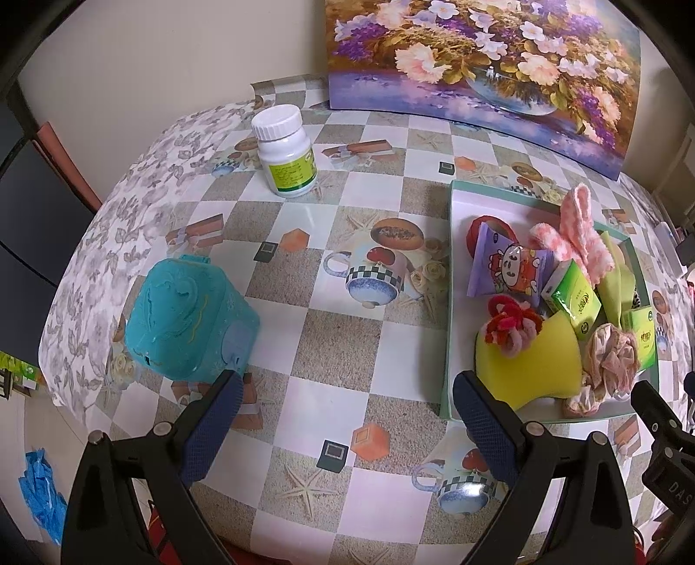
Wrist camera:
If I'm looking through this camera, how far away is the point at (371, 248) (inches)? about 9.9 in
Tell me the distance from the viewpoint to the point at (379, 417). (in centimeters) about 18.8 cm
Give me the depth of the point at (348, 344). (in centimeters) about 21.5 cm
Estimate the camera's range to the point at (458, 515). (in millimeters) about 145 mm
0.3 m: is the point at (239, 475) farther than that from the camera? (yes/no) no
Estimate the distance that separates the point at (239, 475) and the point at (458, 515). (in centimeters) about 18.2 cm
